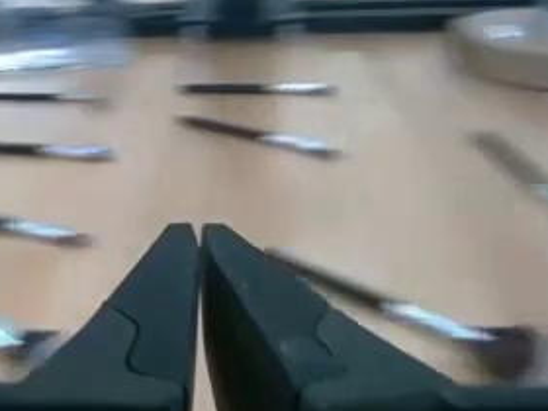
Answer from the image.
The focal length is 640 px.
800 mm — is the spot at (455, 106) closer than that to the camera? Yes
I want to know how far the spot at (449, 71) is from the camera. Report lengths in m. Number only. 0.638
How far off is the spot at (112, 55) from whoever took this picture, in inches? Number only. 25.7
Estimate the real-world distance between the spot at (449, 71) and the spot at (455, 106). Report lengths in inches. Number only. 3.3
